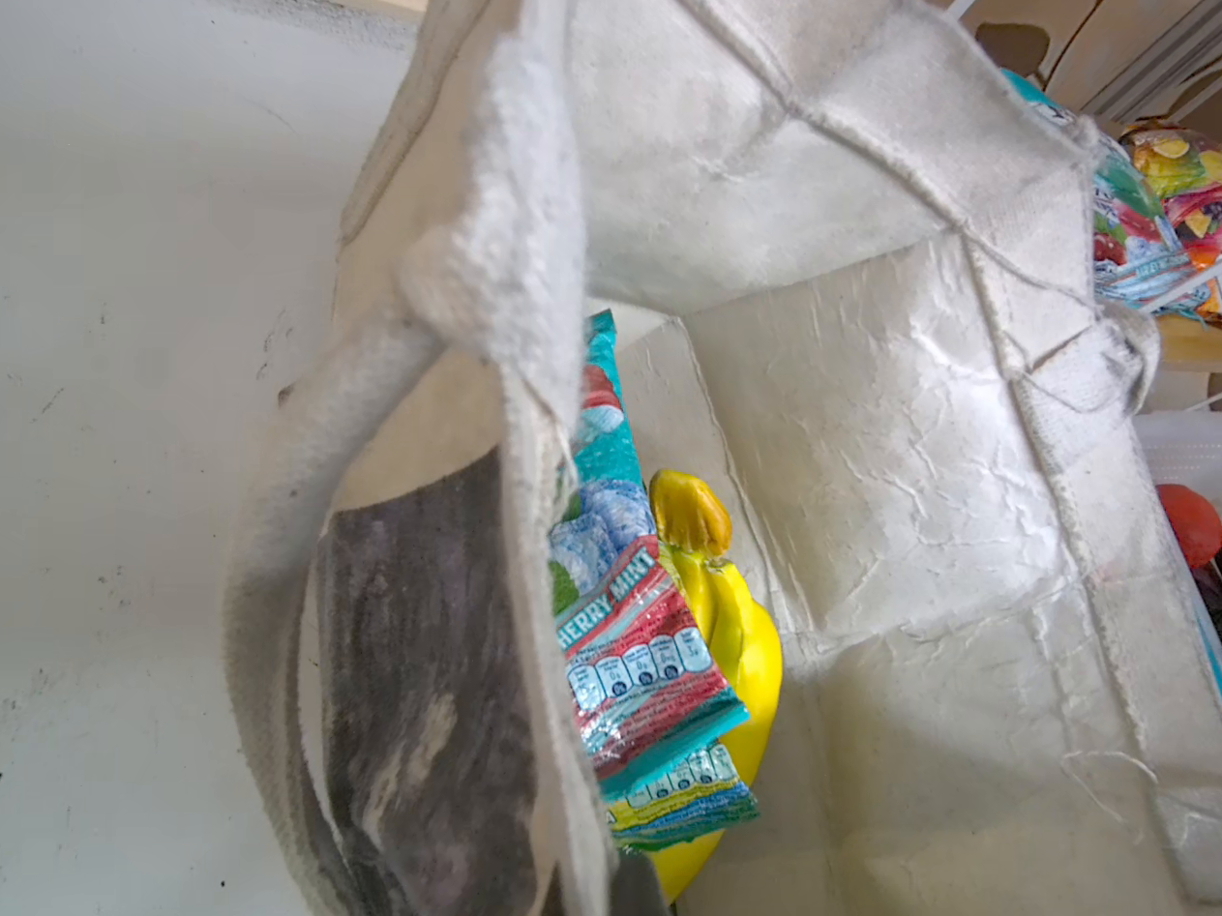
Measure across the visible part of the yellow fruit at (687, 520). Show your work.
Real span ≈ 2.9 cm
Edges: (680, 548), (699, 479)
Span in the image = √((699 − 680)² + (548 − 479)²) = 72 px
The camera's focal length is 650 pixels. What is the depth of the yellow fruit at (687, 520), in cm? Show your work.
Distance = focal length × real span ÷ span in the image = 650 × 2.9 ÷ 72 = 26.2 cm
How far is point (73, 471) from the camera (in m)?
0.29
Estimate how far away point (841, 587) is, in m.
0.29
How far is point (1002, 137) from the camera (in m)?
0.17
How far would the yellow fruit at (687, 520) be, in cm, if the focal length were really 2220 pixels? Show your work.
Distance = focal length × real span ÷ span in the image = 2220 × 2.9 ÷ 72 = 89.4 cm
